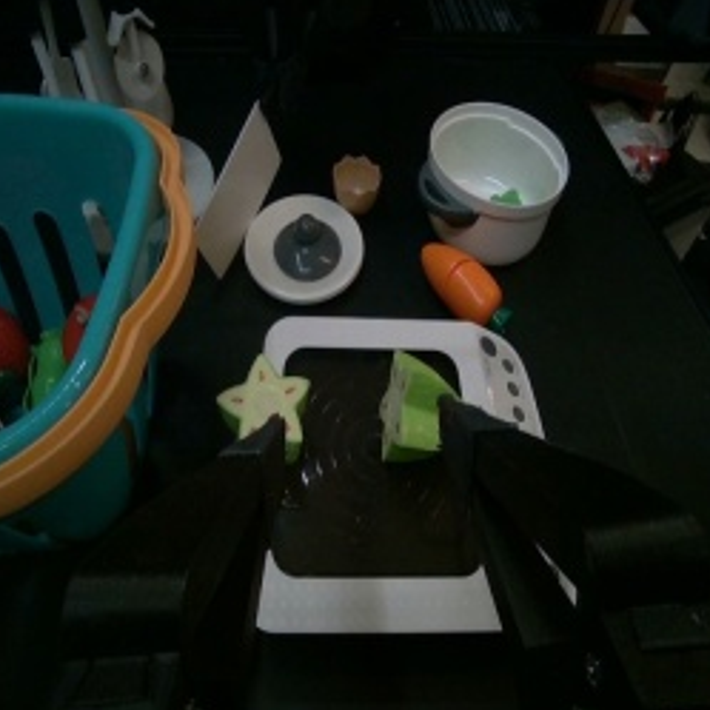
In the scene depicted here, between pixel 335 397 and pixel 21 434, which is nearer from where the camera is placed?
pixel 21 434

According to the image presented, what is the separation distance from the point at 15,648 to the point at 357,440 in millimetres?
246

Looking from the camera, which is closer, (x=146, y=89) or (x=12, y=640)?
(x=12, y=640)

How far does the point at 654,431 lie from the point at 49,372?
1.645ft

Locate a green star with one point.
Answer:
(266,403)

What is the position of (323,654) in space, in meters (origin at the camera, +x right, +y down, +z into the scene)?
(-0.020, 0.142, 0.280)

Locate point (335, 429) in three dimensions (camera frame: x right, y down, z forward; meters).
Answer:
(-0.016, 0.044, 0.353)

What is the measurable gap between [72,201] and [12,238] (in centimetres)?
5.8

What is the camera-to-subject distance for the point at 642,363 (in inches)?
16.52

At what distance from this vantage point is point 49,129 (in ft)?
1.040

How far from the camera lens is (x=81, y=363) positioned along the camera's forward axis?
203mm

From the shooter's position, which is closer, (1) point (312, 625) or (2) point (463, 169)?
(1) point (312, 625)

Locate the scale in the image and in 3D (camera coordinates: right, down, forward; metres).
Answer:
(377, 477), at (0.017, 0.069, 0.335)

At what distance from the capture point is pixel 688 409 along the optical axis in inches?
15.60

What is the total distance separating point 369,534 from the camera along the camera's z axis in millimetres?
313

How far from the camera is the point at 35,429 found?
0.189 metres

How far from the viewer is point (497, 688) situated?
276 mm

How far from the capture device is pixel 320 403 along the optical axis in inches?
14.34

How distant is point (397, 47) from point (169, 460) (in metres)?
0.582
